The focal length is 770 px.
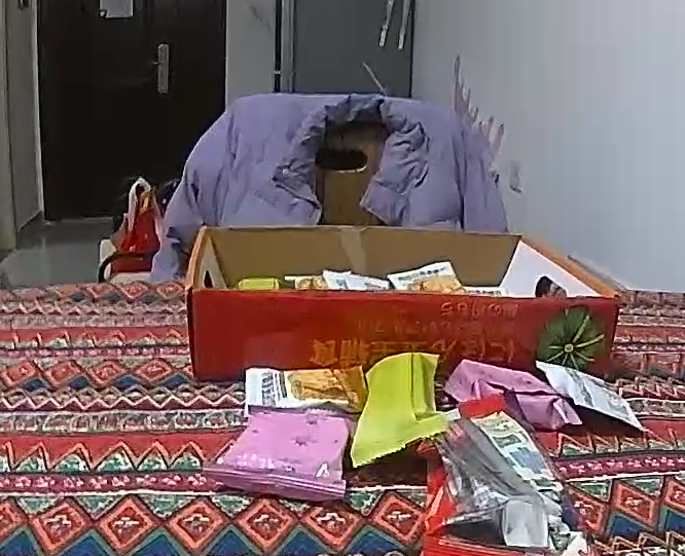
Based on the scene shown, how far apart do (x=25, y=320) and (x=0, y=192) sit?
3707 mm

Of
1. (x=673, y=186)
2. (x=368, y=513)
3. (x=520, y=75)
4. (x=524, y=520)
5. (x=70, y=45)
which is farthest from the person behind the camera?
(x=70, y=45)

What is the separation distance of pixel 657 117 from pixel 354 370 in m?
1.11

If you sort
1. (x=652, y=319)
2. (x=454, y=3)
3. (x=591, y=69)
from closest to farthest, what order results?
(x=652, y=319) → (x=591, y=69) → (x=454, y=3)

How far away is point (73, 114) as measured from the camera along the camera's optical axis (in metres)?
4.67

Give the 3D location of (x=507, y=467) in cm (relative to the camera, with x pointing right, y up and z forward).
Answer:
(8.9, -9.8, 39.5)

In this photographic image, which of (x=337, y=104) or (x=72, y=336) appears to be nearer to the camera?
(x=72, y=336)

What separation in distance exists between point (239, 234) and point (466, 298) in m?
0.28

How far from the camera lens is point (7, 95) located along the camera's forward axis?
159.90 inches

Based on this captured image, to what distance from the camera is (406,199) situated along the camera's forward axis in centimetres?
139.0

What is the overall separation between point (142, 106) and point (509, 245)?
434.5cm

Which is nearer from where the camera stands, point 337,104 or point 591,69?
point 337,104

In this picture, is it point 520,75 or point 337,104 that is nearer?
point 337,104

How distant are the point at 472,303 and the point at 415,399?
138 mm

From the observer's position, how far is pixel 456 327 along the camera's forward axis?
56.1 cm

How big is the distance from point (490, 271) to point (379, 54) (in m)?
2.55

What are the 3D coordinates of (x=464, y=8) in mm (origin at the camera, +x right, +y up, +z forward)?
(423, 946, 2542)

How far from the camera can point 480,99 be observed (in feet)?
7.91

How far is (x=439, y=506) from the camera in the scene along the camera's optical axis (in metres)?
0.37

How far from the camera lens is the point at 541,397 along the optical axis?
50.1 centimetres

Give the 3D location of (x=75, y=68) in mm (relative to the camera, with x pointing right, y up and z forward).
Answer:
(-1655, 1397, 4601)

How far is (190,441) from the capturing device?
46.1 centimetres

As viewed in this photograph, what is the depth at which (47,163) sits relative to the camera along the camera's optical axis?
471.4 cm
